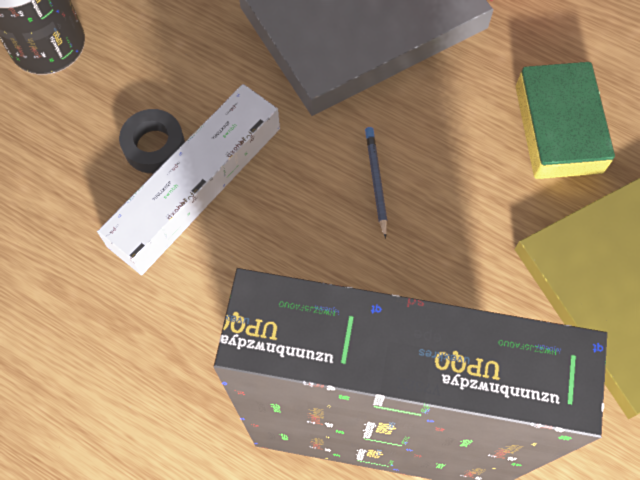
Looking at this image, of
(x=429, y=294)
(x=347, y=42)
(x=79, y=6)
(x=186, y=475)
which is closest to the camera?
(x=186, y=475)

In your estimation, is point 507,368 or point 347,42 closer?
point 507,368

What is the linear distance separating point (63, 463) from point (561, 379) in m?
0.428

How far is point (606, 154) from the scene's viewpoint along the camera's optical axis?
2.389 ft

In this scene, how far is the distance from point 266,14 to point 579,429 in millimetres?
525

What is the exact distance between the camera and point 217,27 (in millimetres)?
818

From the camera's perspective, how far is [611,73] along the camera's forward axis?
797mm

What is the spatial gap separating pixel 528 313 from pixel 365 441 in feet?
0.773

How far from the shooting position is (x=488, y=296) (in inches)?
28.13

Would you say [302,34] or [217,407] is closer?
[217,407]

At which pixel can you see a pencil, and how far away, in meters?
[376, 179], 0.748 meters

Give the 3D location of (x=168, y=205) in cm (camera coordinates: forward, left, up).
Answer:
(70.6, 12.9, 2.9)

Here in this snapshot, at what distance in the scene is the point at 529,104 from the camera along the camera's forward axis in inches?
29.50

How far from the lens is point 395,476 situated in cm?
65.9

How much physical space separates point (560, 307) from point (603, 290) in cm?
3.8

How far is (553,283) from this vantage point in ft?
2.282

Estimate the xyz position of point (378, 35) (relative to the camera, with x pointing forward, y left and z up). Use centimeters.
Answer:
(77.8, -5.5, 19.1)

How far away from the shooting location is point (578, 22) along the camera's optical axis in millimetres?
819
